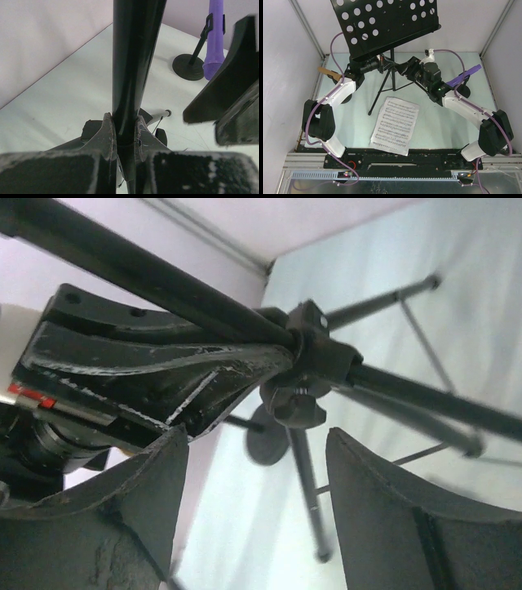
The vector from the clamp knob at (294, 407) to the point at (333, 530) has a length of 31 centimetres.
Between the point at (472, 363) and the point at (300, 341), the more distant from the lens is the point at (472, 363).
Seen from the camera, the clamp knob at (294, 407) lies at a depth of 19 centimetres.
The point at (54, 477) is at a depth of 25 centimetres.
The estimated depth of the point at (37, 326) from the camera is 18 centimetres.
